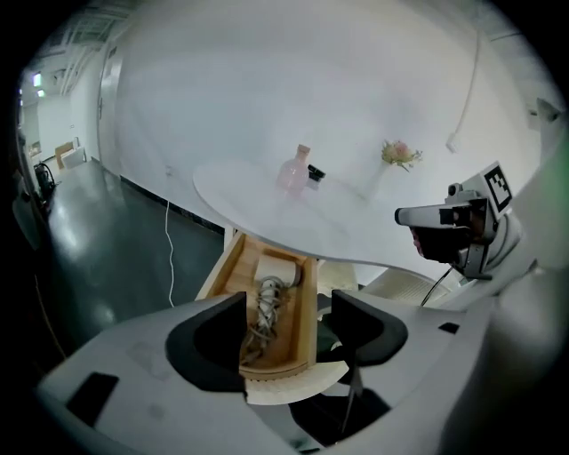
(1) What is the Euclidean distance between point column 217, row 246 and the wooden drawer at column 306, row 311? Round it.
Solution: 98 centimeters
(2) What is the Euclidean distance between point column 313, row 205 and the white table at column 338, row 226? Round it.
Solution: 7 centimeters
(3) What is the Euclidean distance between point column 179, row 234 and the hair dryer at column 277, row 268? Round it.
Solution: 107 centimeters
(4) What is the Euclidean distance between point column 180, row 177 and point column 181, row 278? Round it.
Solution: 76 centimeters
(5) What is the Euclidean distance between point column 288, row 188 and point column 268, row 198? Round it.
Solution: 9 centimeters
